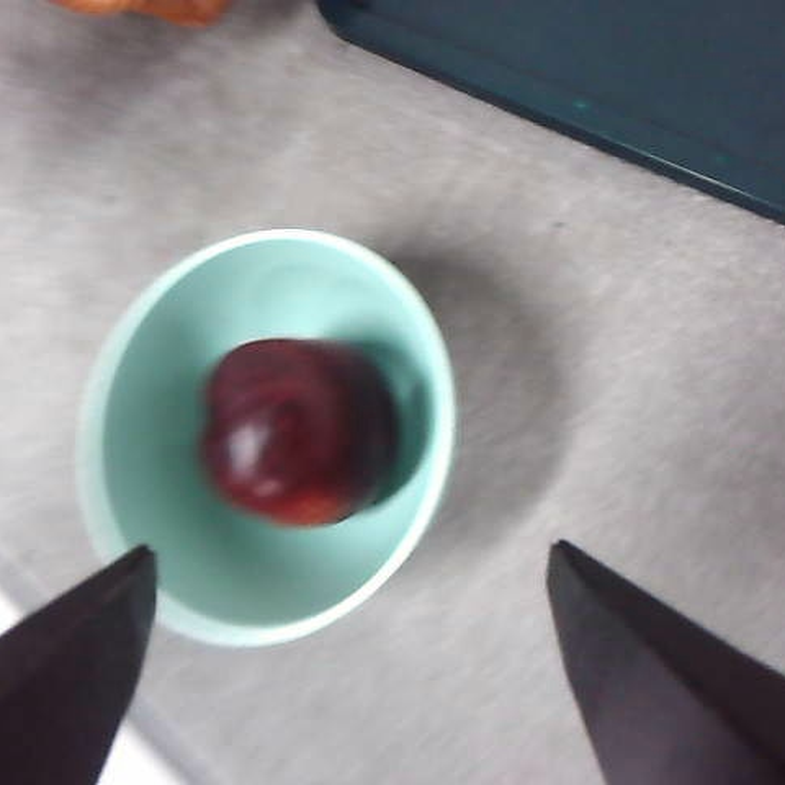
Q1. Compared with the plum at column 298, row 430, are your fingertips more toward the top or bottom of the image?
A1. The fingertips are nearer the bottom of the image than the plum at column 298, row 430.

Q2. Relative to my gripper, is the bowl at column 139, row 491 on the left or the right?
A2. Left!

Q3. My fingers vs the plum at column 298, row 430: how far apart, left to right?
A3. 0.015 m left to line up with the plum at column 298, row 430.

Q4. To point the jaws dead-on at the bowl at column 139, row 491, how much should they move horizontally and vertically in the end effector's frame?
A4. Aligning the claw with the bowl at column 139, row 491 in the gripper frame takes 0.073 m left and 0.053 m down.

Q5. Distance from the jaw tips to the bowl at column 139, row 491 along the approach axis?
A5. Roughly 0.122 m ahead of the tips.

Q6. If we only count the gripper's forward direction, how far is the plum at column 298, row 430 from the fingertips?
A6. 0.088 m.

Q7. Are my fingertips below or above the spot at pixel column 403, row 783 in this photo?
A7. The fingertips appear above the spot at pixel column 403, row 783 in the photo.

